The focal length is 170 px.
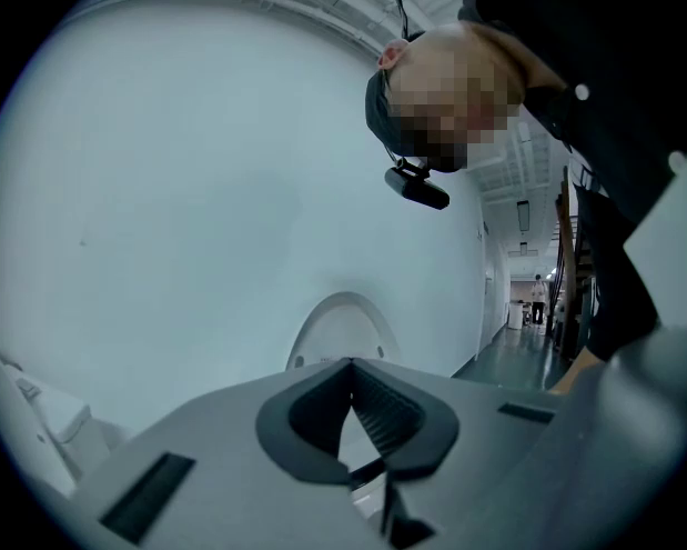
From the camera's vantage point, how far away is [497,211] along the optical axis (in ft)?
7.449

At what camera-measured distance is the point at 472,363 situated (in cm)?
145.9

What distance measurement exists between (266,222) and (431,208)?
0.894m

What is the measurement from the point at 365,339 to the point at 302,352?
0.637 ft

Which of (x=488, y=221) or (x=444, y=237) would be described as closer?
(x=444, y=237)

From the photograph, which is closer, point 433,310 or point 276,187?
point 276,187

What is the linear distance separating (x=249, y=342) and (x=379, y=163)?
0.782 metres

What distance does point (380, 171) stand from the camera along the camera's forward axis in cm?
63.0

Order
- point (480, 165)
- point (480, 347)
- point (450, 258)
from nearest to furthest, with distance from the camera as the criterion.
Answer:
point (450, 258), point (480, 165), point (480, 347)

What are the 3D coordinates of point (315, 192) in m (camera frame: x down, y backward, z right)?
(-0.241, -0.461, -0.082)

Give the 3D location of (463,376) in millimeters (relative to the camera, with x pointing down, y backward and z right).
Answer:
(961, -1231, 1129)

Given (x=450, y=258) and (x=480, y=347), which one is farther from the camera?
(x=480, y=347)

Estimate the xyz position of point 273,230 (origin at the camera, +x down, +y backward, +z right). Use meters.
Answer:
(-0.110, -0.390, -0.173)

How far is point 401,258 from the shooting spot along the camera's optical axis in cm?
67.2

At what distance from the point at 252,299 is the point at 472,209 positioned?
2.142 m

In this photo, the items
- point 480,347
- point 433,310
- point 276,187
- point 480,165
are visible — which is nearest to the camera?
point 276,187

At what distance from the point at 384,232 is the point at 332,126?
456mm

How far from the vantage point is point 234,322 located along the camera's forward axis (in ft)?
1.061

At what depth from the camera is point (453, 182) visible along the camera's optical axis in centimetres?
119.0

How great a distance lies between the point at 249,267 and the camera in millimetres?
354

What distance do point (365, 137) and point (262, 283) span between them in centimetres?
71.2

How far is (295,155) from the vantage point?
429mm

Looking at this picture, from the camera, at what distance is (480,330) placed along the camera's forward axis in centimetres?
157.4
